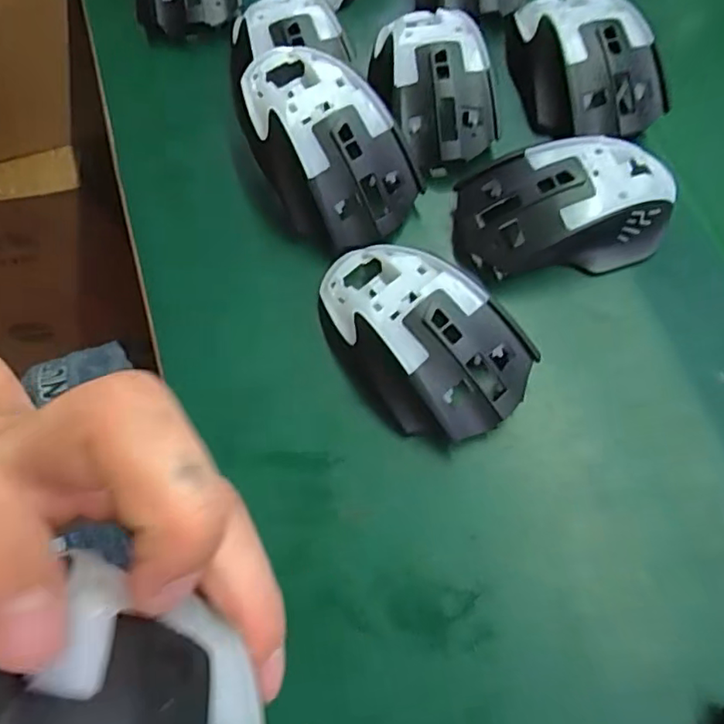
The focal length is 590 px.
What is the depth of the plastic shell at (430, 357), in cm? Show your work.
Opposite edges: (344, 254), (498, 426)
Actual span ≈ 11.3 cm
Span in pixels = √((498 − 344)² + (426 − 254)²) = 231 px
Distance from the camera = focal length × actual span / span in pixels = 590 × 11.3 / 231 = 28.9 cm
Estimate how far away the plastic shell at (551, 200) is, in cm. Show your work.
Opposite edges: (452, 215), (676, 199)
Actual span ≈ 11.6 cm
Span in pixels = √((676 − 452)² + (215 − 199)²) = 225 px
Distance from the camera = focal length × actual span / span in pixels = 590 × 11.6 / 225 = 30.4 cm
